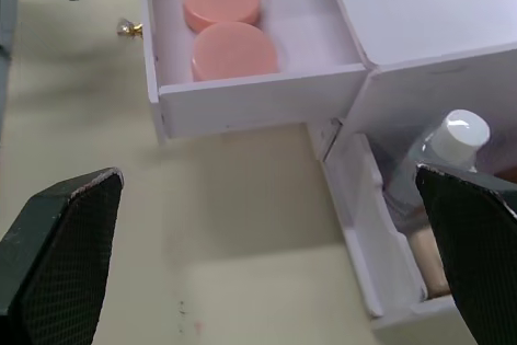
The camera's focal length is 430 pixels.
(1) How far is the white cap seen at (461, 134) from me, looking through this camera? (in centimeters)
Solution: 21.5
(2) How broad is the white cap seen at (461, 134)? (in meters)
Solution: 0.022
